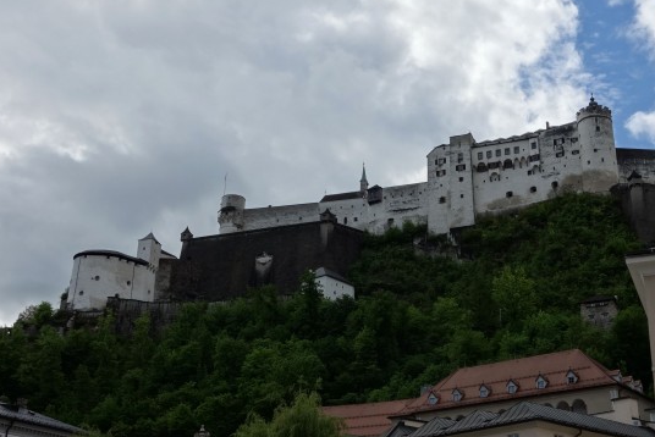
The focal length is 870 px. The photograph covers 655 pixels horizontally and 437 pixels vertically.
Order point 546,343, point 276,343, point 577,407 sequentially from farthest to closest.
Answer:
point 276,343, point 546,343, point 577,407

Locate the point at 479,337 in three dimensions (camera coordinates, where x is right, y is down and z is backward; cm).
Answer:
(1194, 935, -6803)

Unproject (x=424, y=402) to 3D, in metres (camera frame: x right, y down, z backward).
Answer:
(5.62, 10.60, -50.25)

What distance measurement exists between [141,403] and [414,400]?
25.7 metres

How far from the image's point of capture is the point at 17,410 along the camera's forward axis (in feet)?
168

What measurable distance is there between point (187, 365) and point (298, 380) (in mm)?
14221

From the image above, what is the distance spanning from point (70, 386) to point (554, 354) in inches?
1724

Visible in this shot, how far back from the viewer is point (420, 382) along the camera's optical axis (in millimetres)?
63808

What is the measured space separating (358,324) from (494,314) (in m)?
12.3

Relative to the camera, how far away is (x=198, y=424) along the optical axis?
2497 inches

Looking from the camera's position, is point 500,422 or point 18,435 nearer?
point 500,422

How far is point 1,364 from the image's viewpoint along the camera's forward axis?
7439 cm

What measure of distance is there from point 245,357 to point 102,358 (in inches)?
575

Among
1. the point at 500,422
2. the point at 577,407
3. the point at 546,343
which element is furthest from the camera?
the point at 546,343

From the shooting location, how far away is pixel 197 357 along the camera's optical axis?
7770 cm

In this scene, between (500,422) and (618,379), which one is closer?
(500,422)

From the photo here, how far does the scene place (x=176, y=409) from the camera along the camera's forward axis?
215 ft

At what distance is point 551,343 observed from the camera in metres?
65.3

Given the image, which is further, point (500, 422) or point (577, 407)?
point (577, 407)

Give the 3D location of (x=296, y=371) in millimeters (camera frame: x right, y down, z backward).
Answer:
(-2387, 11983, -68729)

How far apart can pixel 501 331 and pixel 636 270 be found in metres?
49.3

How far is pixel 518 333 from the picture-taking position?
71.0 m

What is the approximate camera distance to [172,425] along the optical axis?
63.9 m
